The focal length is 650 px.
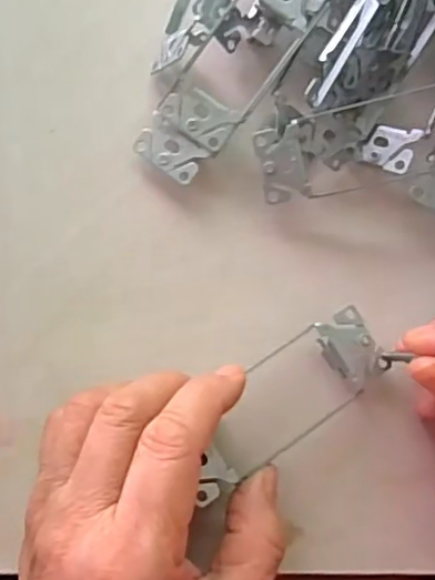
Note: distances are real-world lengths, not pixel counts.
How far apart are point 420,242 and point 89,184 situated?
156 millimetres

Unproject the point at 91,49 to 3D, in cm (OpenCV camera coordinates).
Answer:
(-6.1, -11.6, 30.0)

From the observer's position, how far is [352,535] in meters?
0.298

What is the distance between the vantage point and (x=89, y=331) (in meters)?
0.291

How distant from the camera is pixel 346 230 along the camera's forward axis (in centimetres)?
31.1

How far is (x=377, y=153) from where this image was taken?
0.304 m

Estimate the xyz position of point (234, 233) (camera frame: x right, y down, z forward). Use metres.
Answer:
(0.007, -0.027, 0.303)

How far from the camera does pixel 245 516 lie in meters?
0.261

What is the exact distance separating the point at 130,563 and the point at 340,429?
0.392 ft

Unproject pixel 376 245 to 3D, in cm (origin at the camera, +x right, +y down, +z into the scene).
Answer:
(7.3, -2.1, 31.2)

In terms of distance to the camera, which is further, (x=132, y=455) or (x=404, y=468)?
(x=404, y=468)

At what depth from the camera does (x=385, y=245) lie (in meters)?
0.313

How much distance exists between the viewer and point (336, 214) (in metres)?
0.311

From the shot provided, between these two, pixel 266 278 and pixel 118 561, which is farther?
pixel 266 278

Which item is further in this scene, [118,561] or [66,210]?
[66,210]

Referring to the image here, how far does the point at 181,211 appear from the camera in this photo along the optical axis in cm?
30.0

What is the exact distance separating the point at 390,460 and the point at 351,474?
1.8 centimetres

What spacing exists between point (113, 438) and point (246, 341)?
8.8cm

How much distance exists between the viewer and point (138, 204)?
0.978 ft

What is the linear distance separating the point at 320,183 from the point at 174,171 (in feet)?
0.227

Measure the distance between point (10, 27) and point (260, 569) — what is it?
0.849 feet
